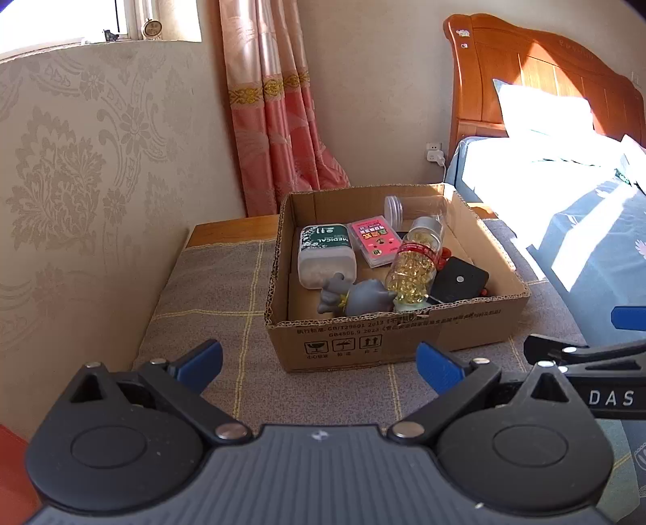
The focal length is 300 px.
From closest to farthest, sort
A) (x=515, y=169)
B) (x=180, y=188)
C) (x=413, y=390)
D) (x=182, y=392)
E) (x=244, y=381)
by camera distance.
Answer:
(x=182, y=392)
(x=413, y=390)
(x=244, y=381)
(x=180, y=188)
(x=515, y=169)

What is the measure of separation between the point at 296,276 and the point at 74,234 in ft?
0.87

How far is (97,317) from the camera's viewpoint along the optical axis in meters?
0.25

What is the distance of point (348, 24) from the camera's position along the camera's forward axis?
0.99m

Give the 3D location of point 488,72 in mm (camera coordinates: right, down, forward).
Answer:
(763, -902, 976)

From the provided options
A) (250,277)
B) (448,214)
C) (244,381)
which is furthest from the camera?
(448,214)

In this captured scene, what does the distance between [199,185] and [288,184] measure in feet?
1.26

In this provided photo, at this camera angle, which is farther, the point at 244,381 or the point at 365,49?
the point at 365,49

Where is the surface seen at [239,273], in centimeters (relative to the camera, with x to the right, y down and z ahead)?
(-11.1, 0.2, 40.4)

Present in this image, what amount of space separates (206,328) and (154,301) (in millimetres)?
118

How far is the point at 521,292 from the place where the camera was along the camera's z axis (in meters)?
0.25

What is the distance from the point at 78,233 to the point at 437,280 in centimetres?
37.8

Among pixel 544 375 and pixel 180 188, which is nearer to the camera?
pixel 544 375

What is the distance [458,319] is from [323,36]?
1334 millimetres

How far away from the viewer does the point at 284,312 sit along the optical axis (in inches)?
12.36

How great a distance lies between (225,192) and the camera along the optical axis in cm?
76.3

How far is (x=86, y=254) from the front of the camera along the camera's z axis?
245 millimetres

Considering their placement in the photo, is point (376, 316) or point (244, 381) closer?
point (376, 316)

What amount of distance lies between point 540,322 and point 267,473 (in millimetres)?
381

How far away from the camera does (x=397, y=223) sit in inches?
16.10

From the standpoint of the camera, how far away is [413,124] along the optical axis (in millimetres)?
1318

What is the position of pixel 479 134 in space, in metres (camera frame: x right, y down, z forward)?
(0.731, -0.631, 1.134)

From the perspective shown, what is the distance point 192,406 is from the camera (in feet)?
0.22
